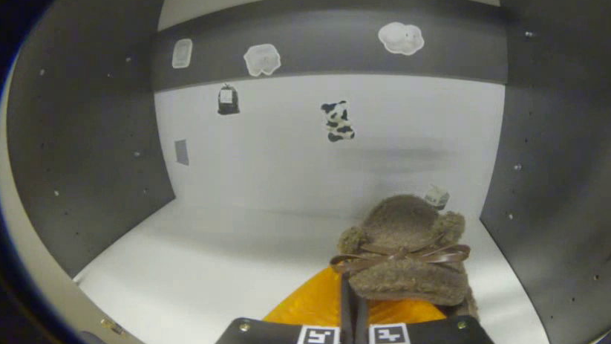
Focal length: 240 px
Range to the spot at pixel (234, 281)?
21.8 cm
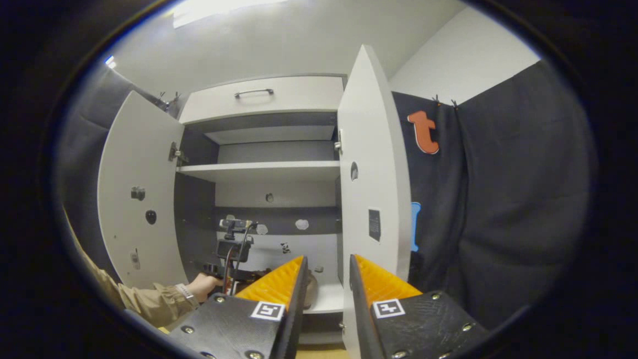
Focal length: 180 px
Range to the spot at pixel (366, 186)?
21.7 cm
